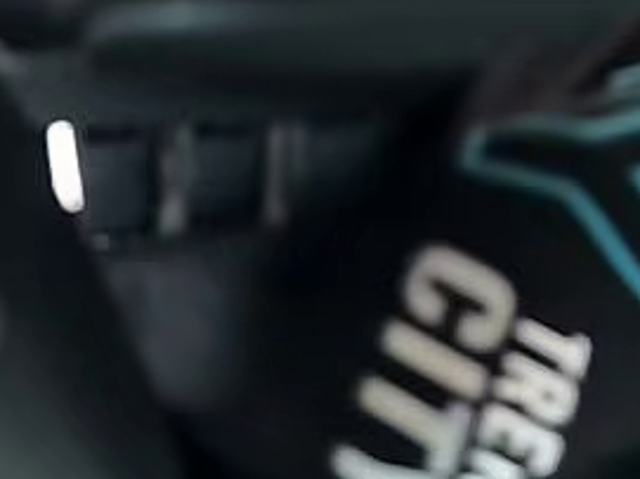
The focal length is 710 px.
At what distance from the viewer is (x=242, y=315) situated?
92 mm

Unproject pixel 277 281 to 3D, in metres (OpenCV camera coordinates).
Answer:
(-0.006, 0.006, 0.094)

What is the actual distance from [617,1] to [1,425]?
0.205ft

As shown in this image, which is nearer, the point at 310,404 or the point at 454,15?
the point at 454,15

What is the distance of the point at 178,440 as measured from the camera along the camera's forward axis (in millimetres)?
93

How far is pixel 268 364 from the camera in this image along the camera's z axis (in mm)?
93

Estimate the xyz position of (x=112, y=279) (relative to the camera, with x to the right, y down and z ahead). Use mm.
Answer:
(-27, 5, 90)

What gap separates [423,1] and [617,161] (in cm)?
5.0

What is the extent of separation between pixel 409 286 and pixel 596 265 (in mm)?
24

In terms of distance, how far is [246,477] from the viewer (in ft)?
0.310

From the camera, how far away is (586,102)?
9.9 centimetres

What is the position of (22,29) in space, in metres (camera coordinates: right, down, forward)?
(-0.023, -0.016, 0.053)

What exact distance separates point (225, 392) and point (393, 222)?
0.031 meters

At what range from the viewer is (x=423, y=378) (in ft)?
0.308

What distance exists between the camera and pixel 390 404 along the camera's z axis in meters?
0.094

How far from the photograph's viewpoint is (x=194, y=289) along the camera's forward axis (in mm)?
91

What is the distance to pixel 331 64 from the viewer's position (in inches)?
2.49

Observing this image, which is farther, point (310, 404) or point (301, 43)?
point (310, 404)
